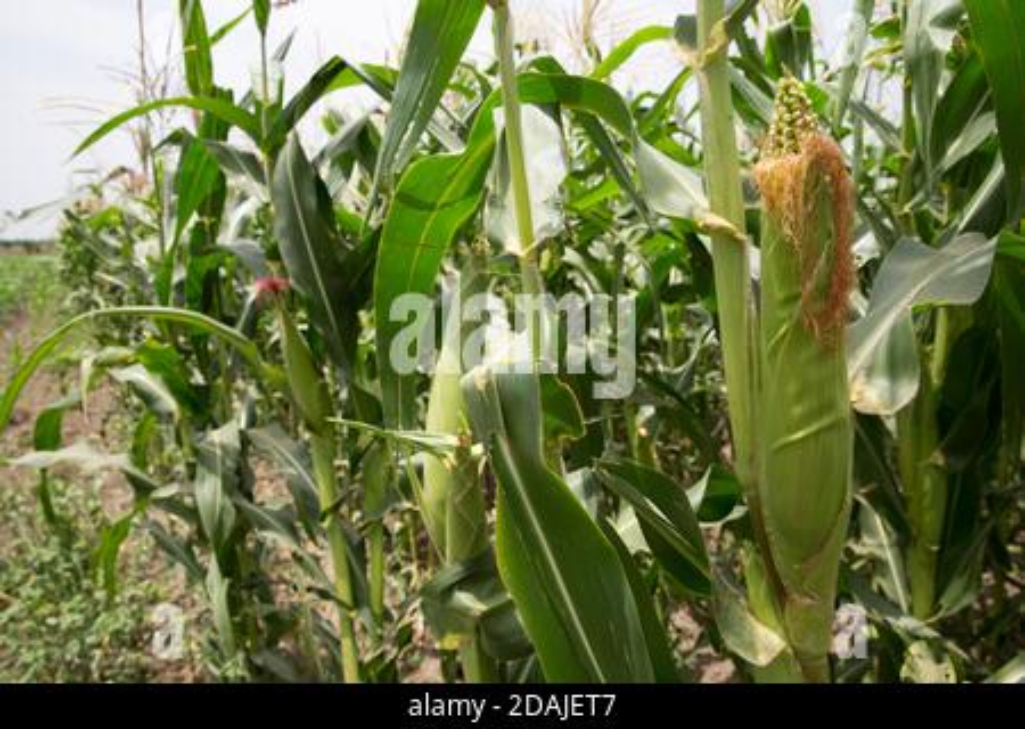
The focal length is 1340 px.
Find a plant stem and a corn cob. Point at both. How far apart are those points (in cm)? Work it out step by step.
Plant stem: pixel (335, 552), depth ≈ 122.4 cm
Corn cob: pixel (805, 370), depth ≈ 71.5 cm
Offset in the image plane ≈ 35.8 cm
Depth offset = 122.4 − 71.5 = 50.9 cm
Straight-line distance = √(offset in the image plane² + depth offset²) = √(35.8² + 50.9²) = 62.2 cm
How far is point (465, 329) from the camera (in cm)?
93.3
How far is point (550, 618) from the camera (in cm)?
76.4
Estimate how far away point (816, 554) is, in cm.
73.7
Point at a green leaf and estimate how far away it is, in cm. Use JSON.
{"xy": [554, 545], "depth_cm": 74.7}
